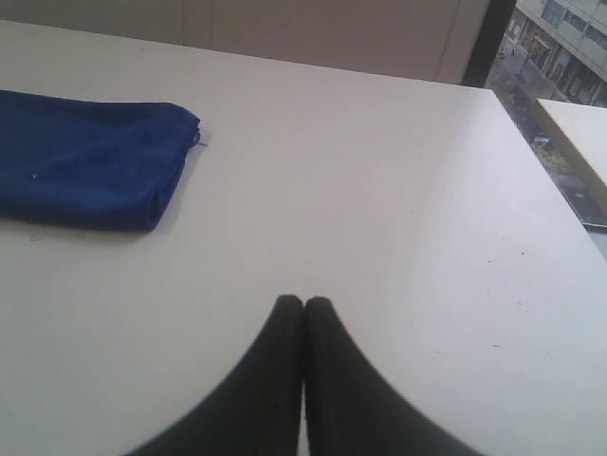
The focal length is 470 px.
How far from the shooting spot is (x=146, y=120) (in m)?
0.468

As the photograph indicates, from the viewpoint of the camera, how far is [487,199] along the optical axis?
0.463 meters

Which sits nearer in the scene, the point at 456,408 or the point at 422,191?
the point at 456,408

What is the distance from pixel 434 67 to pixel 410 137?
12.49 inches

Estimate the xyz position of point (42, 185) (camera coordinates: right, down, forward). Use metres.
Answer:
(-0.208, -0.017, 0.377)

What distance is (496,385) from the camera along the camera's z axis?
0.294 metres

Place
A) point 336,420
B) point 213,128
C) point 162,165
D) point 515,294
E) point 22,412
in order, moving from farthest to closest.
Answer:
point 213,128 → point 162,165 → point 515,294 → point 22,412 → point 336,420

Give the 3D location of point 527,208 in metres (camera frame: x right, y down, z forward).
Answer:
(0.220, 0.001, 0.459)

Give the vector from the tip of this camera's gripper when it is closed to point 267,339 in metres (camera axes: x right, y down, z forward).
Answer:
(-0.006, -0.006, -0.028)

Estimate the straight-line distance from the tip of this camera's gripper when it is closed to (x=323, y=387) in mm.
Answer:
43

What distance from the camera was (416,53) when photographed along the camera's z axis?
79.2 cm

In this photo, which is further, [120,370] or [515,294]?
[515,294]

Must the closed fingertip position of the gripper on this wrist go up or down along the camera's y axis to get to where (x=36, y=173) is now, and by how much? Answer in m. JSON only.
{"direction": "up", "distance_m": 0.060}

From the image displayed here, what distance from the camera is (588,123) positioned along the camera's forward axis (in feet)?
2.187

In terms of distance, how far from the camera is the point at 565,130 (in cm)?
63.8

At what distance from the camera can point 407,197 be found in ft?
1.478

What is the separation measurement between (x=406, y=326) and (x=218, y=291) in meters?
0.133

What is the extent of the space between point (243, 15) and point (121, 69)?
0.781ft

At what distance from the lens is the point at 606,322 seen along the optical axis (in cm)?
34.9

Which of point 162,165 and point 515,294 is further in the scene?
point 162,165

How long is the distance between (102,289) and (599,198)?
20.79 inches

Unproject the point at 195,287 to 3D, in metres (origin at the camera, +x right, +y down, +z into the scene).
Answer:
(-0.075, 0.056, 0.331)

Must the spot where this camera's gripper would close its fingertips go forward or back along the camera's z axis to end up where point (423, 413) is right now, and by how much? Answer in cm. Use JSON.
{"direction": "forward", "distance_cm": 15.3}

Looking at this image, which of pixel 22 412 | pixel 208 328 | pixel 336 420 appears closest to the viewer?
pixel 336 420

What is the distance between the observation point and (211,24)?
758 mm

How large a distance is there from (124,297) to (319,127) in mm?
309

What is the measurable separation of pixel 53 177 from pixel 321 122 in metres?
0.294
